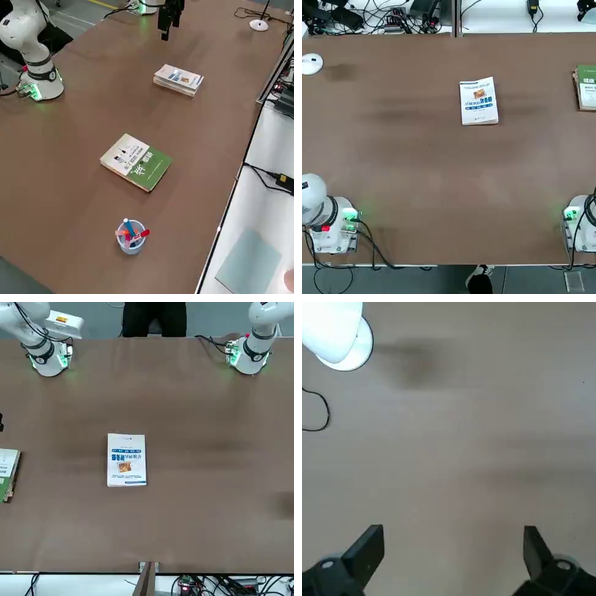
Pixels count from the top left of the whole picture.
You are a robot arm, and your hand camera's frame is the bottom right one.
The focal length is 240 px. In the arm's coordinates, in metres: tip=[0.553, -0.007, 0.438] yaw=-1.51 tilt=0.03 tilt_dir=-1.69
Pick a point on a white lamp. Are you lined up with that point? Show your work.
White lamp: pixel (331, 333)
Going straight down, the gripper lands at: (462, 449)
Error right in the picture ≈ -0.154 m
Error up in the picture ≈ 0.176 m
Picture right, in the arm's axes = (cos(yaw), sin(yaw)) = (cos(-1.51), sin(-1.51)) = (0.061, -0.998)
Picture up, in the arm's axes = (-sin(yaw), cos(yaw)) = (0.998, 0.061)
Move = error right × picture right + error up × picture up = -0.154 × (0.061, -0.998) + 0.176 × (0.998, 0.061) = (0.166, 0.164) m
New position = tip + move = (0.553, -0.007) + (0.166, 0.164) = (0.719, 0.157) m
Length of the move = √(0.166² + 0.164²) = 0.233 m
Lined up (within 0.02 m)? 0.233 ≥ 0.02, so no
